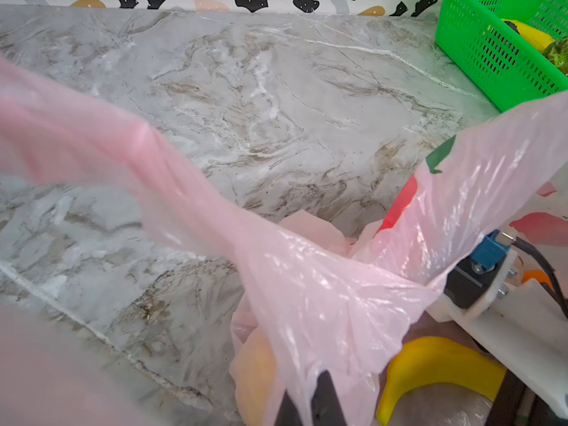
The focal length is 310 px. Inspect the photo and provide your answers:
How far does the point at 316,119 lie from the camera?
15.55 inches

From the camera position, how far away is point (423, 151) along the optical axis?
38.0cm

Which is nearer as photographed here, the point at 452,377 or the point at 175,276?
the point at 452,377

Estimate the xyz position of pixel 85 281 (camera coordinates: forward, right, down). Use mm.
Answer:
(274, -163, 53)

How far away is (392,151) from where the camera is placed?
1.236 ft

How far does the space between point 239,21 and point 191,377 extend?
0.475m

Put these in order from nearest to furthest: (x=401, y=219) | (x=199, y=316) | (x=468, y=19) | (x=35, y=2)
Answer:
(x=401, y=219), (x=199, y=316), (x=468, y=19), (x=35, y=2)

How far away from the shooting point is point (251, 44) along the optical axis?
46.6 centimetres

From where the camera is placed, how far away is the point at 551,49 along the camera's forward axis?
1.400ft

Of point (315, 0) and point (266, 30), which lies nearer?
point (266, 30)

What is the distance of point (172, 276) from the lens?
0.279 meters

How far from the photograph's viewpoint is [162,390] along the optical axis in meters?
0.236

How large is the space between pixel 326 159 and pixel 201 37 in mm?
268

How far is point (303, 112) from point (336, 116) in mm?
45

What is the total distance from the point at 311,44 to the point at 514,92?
30.4 centimetres

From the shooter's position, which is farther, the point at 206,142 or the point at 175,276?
the point at 206,142

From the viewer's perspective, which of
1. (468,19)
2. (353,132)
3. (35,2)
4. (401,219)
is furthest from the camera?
(35,2)

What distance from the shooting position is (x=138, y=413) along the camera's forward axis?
22.9 centimetres

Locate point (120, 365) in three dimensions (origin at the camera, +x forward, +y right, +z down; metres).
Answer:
(0.244, -0.121, 0.106)

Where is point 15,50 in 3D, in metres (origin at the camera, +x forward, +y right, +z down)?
(0.414, -0.328, -0.189)

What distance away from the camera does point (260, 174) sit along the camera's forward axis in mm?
343

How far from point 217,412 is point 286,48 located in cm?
44.5

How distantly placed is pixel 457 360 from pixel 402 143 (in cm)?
24.9
